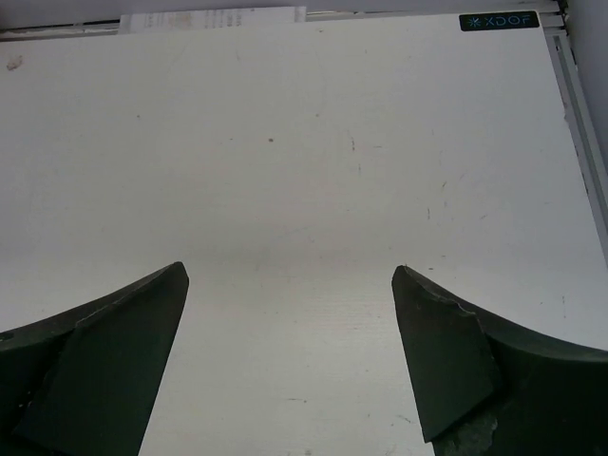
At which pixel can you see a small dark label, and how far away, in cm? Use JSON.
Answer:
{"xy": [498, 21], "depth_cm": 54.2}

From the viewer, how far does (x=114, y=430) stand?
0.313 feet

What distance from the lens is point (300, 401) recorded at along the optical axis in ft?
1.283

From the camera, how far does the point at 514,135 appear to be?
0.475 meters

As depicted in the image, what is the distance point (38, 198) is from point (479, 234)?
23.00 inches

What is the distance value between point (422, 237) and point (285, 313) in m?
0.183

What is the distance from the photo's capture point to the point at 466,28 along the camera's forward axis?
0.543 metres

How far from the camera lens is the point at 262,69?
21.77 inches

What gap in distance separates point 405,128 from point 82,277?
18.08 inches

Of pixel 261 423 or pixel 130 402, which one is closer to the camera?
pixel 130 402

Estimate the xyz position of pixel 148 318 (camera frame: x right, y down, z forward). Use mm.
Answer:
(-48, 26, 115)

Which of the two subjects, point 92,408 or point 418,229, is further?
point 418,229

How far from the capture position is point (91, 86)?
577mm

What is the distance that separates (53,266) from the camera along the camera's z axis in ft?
1.557

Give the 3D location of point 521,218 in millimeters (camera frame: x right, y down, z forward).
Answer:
(256, -17, 436)

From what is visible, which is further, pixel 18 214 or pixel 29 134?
pixel 29 134

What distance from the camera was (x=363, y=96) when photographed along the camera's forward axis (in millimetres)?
519

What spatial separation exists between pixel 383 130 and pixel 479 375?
0.456m
